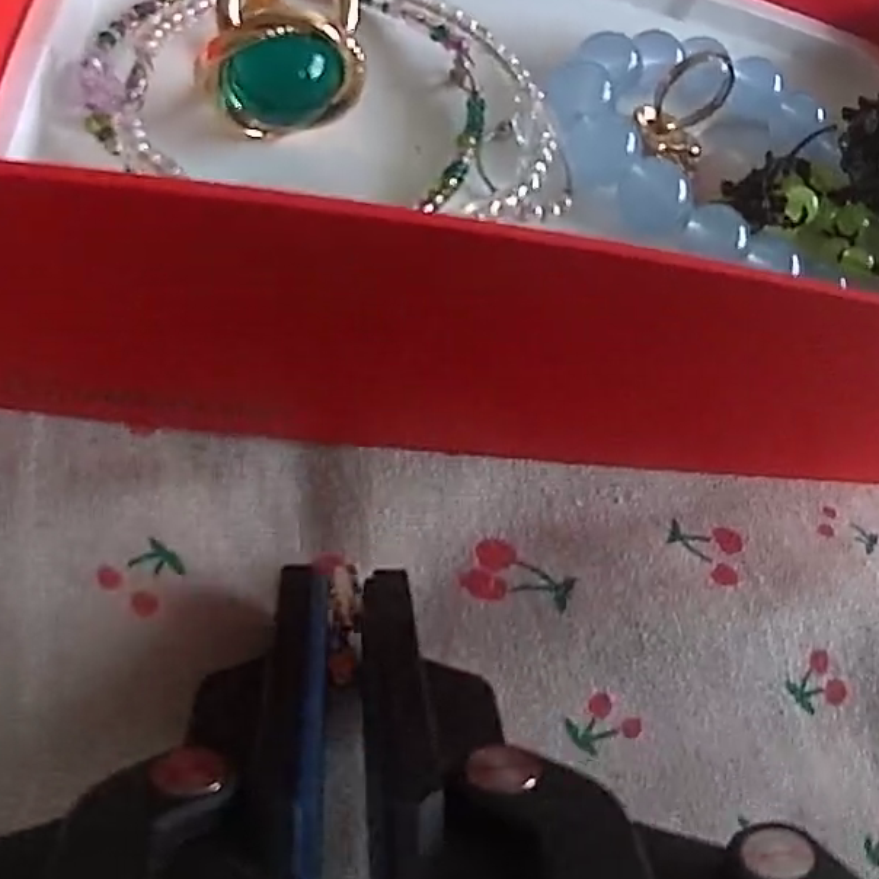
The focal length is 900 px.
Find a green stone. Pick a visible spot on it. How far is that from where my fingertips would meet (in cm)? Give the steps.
Where the fingertips would meet: at (336, 606), depth ≈ 13.1 cm
Green stone: at (275, 85), depth ≈ 11.2 cm
Ahead = object depth - fingertip depth = 11.2 - 13.1 = -1.9 cm
Right of the fingertips ≈ -0.8 cm
Down from the fingertips ≈ -7.2 cm
Distance = √(ahead² + right² + down²) = √((-1.9)² + (-0.8)² + (-7.2)²) = 7.5 cm
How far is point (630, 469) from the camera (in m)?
0.144
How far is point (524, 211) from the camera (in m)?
0.122
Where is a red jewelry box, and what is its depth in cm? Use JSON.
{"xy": [114, 294], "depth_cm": 10.5}
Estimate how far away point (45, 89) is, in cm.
11.4
